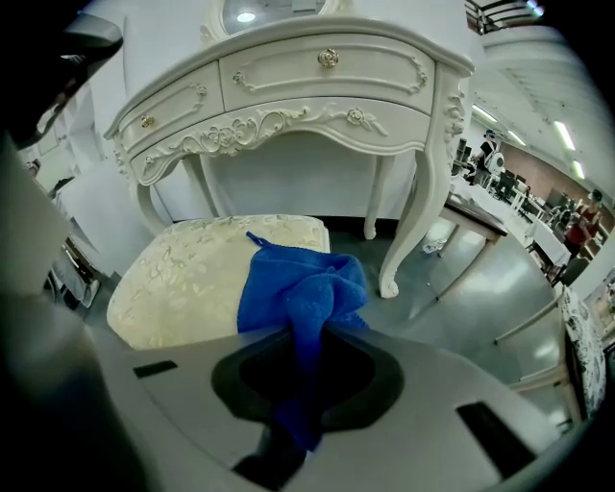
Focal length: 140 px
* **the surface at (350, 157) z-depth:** 0.59 m
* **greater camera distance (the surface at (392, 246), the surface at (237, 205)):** the surface at (237, 205)
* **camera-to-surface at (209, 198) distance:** 0.69 m
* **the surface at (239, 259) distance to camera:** 0.15 m
